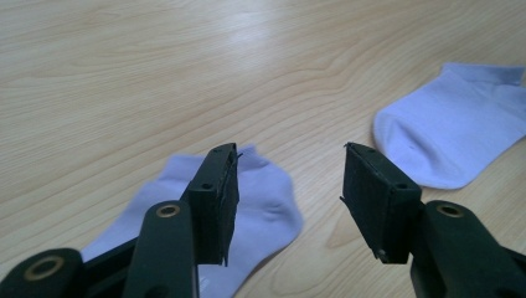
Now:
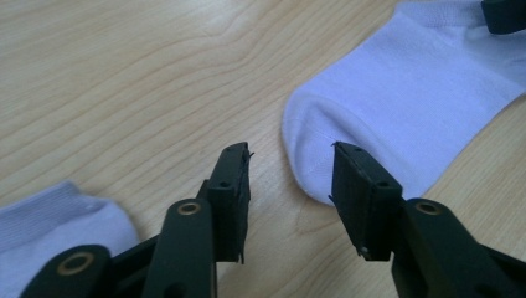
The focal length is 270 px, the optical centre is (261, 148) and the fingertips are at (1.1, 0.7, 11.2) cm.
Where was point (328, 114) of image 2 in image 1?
[403, 128]
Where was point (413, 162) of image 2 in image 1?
[460, 164]
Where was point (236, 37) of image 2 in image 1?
[335, 73]
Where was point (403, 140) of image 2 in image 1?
[452, 151]
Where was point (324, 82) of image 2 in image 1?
[397, 108]
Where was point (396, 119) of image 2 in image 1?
[446, 137]
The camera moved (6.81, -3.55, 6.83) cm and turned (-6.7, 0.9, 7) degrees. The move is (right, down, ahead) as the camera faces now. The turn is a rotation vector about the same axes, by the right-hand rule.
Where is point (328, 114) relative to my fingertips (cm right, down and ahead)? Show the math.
Same point in image 1: (403, 128)
Lens distortion: small
Corrected for the turn = (403, 128) rotated by (6.7, -0.9, -7) degrees = (395, 79)
Disparity in x = 395 − 328 = 67 px
Pixels from centre = 395 − 261 = 134 px
Depth = (focal length × move right − pixels from centre × move ahead) / disparity = (270 × 6.81 − 134 × 6.83) / 67 = (1838.7 − 915.22) / 67 = 923.48 / 67 = 13.8 cm
Right of the camera = (x − centre x) × depth / focal length = (328 − 261) × 13.8 / 270 = 3.4 cm
Down from the camera = (y − centre y) × depth / focal length = (114 − 148) × 13.8 / 270 = -1.7 cm
From the fingertips = (right, down, depth) − fingertips = (3.4, -1.7, 13.8) − (1.1, 0.7, 11.2) = (2.3, -2.4, 2.6) cm
Between the fingers? no
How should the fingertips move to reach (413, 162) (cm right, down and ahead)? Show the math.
Same point in image 1: (460, 164)
Lens distortion: small
Corrected for the turn = (460, 164) rotated by (6.7, -0.9, -7) degrees = (453, 108)
Disparity in y = 108 − 162 = -54 px
Pixels from centre = 108 − 148 = -40 px
Depth = (focal length × move down − pixels from centre × move ahead) / disparity = (270 × (-3.55) − (-40) × 6.83) / (-54) = (-958.5 − (-273.2)) / (-54) = -685.3 / (-54) = 12.7 cm
Right of the camera = (x − centre x) × depth / focal length = (413 − 261) × 12.7 / 270 = 7.1 cm
Down from the camera = (y − centre y) × depth / focal length = (162 − 148) × 12.7 / 270 = 0.7 cm
From the fingertips = (right, down, depth) − fingertips = (7.1, 0.7, 12.7) − (1.1, 0.7, 11.2) = (6.0, 0.0, 1.5) cm
Between the fingers? no
